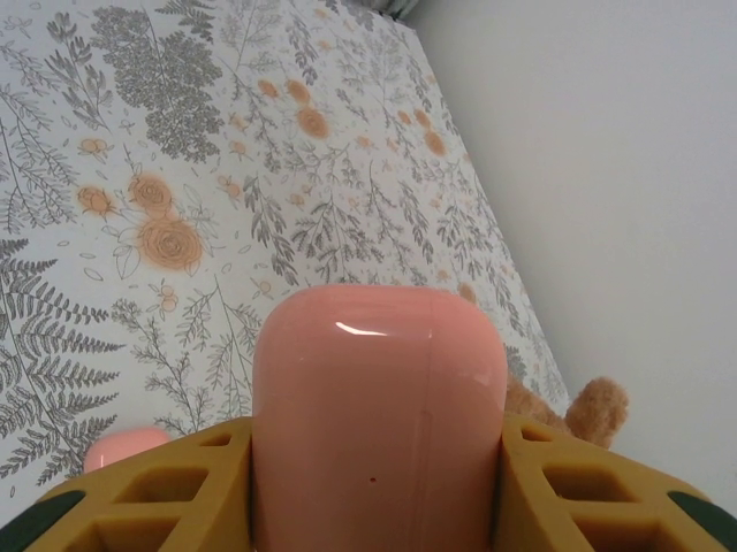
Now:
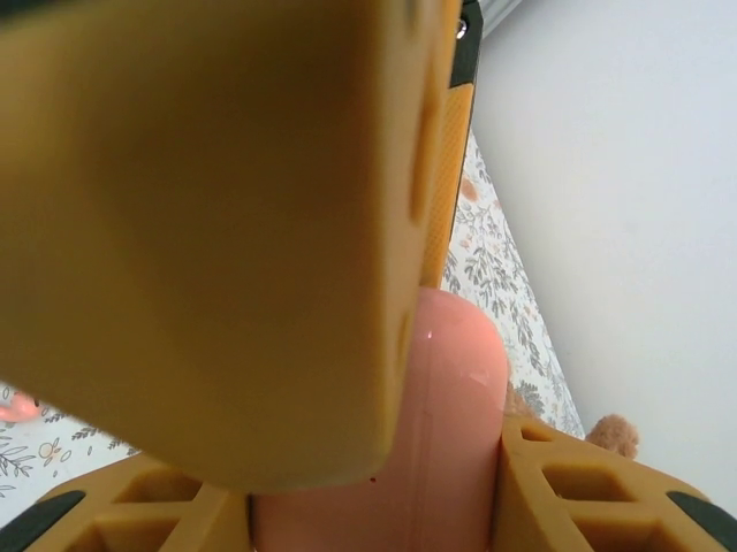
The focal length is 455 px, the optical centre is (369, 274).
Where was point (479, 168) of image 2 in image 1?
[445, 119]
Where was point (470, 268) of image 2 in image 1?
[442, 229]
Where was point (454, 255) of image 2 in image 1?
[425, 217]
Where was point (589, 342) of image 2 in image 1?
[567, 297]
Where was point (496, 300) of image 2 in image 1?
[472, 262]
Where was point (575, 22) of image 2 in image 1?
out of view
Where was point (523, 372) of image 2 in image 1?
[503, 334]
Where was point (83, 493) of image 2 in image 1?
on the gripper
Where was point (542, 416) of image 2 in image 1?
[525, 379]
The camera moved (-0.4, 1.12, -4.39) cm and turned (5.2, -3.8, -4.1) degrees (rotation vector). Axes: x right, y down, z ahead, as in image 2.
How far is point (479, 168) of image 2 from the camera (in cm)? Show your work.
Match in image 1: (445, 119)
Lens distortion: small
Corrected for the turn = (445, 119) rotated by (-5.2, 3.8, 4.1) degrees = (483, 169)
Disparity in x = 483 - 479 = 4 px, too small to triangulate
Depth ≈ 71.9 cm
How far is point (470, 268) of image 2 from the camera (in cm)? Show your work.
Match in image 1: (442, 229)
Lens distortion: small
Corrected for the turn = (442, 229) rotated by (-5.2, 3.8, 4.1) degrees = (475, 277)
Disparity in y = 277 - 268 = 9 px, too small to triangulate
Depth ≈ 59.0 cm
